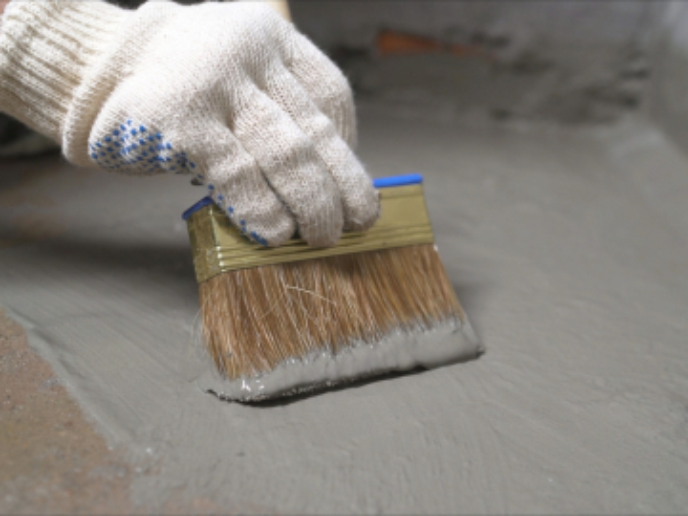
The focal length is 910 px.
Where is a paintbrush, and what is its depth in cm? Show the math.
Pixel: (325, 301)
Edges: (203, 312), (451, 293)
Size in the image = sqrt((451 - 203)^2 + (312 - 293)^2) = 249 px
Physical size: about 13.7 cm
Distance from the camera = focal length * physical size / size in the image = 910 * 13.7 / 249 = 50.1 cm
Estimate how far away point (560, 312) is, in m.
0.590
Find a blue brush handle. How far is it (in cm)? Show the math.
Pixel: (375, 184)
Edges: (182, 215), (423, 176)
Size in the image = sqrt((423 - 182)^2 + (215 - 176)^2) = 244 px
Physical size: about 14.4 cm
Distance from the camera = focal length * physical size / size in the image = 910 * 14.4 / 244 = 53.7 cm
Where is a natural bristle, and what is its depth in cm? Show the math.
Pixel: (322, 306)
Edges: (203, 329), (448, 281)
Size in the image = sqrt((448 - 203)^2 + (329 - 281)^2) = 250 px
Physical size: about 13.7 cm
Distance from the camera = focal length * physical size / size in the image = 910 * 13.7 / 250 = 49.9 cm
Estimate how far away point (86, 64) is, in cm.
48.3
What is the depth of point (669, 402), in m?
0.514
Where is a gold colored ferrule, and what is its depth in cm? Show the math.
Pixel: (251, 255)
Edges: (192, 251), (429, 220)
Size in the image = sqrt((429 - 192)^2 + (251 - 220)^2) = 239 px
Physical size: about 13.0 cm
Distance from the camera = focal length * physical size / size in the image = 910 * 13.0 / 239 = 49.5 cm
